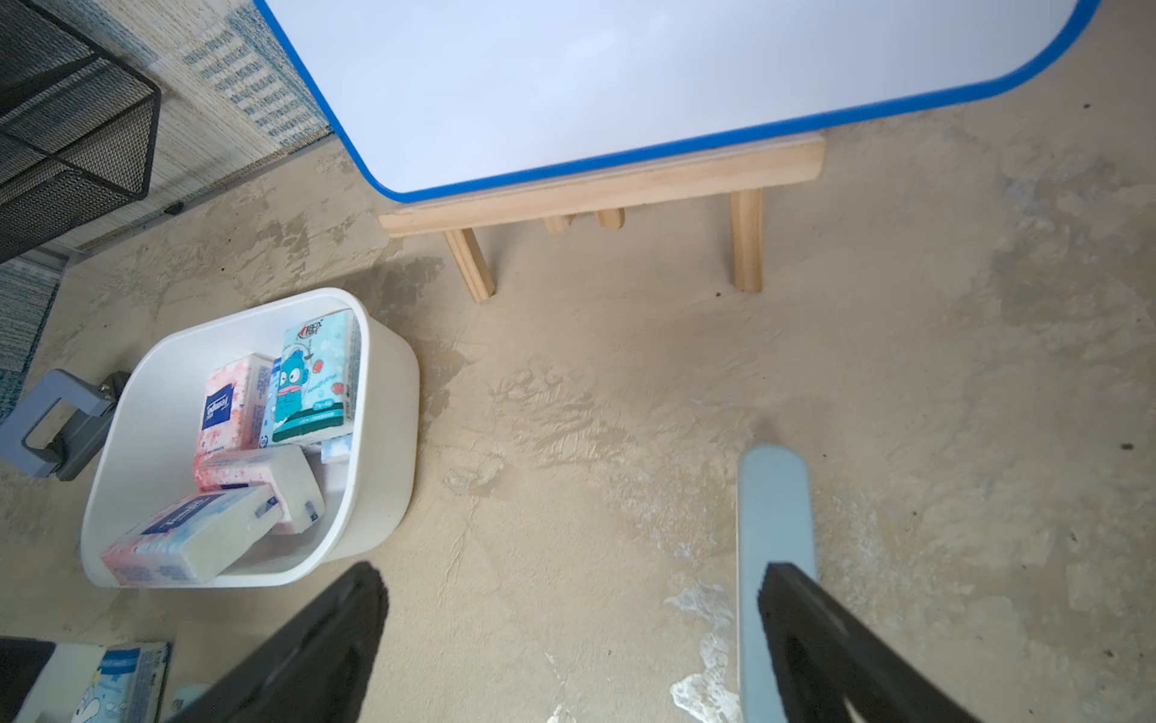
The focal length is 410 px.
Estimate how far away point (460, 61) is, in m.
0.177
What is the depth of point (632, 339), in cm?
25.7
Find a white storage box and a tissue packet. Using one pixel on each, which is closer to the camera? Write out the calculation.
White storage box: at (142, 480), depth ≈ 30.5 cm
Tissue packet: at (323, 344), depth ≈ 26.4 cm
Compare the depths: 26.4 < 30.5
Closer to the camera: tissue packet
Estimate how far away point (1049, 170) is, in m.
0.206
